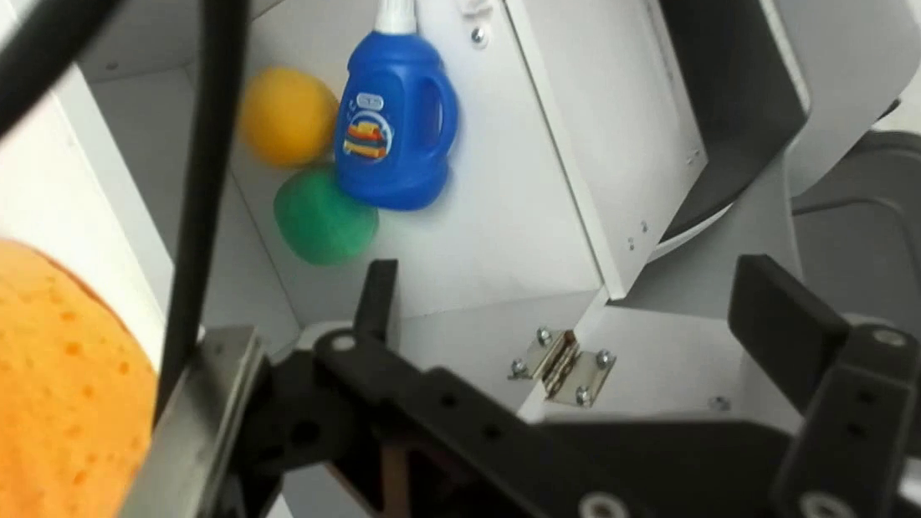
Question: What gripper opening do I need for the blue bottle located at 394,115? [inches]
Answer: 2.7 in

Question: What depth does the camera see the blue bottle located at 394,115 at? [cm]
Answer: 34.5 cm

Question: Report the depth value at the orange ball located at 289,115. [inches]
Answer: 14.7 in

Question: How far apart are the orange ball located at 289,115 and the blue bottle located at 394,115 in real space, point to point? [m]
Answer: 0.072 m

